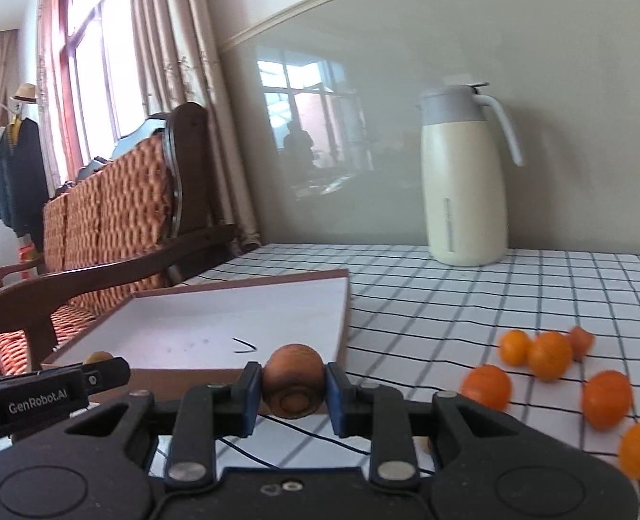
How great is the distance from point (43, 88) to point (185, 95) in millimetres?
1576

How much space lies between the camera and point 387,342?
1.142ft

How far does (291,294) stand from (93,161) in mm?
1258

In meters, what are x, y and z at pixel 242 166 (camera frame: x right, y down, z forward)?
(-0.195, -0.240, 0.875)

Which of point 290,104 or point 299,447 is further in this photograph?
point 290,104

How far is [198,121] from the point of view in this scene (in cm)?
82.0

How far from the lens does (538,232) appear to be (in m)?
0.546

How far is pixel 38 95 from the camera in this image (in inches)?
60.63

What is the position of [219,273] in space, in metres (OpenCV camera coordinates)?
(-0.200, 0.026, 0.691)

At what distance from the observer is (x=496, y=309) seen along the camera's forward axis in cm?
36.8

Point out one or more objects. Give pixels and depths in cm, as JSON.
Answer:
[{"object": "checked tabletop", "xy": [445, 296], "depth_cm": 42.6}, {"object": "reddish-brown fruit", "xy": [293, 379], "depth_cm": 12.0}]

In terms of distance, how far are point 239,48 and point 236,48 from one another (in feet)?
0.035

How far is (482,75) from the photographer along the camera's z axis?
0.519 metres

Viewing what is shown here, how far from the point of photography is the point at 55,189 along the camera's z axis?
1639mm

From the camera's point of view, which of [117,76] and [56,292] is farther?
[117,76]

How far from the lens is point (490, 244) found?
49.2cm

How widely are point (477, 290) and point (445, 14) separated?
1.635ft

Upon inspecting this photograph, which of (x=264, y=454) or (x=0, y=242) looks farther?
(x=0, y=242)
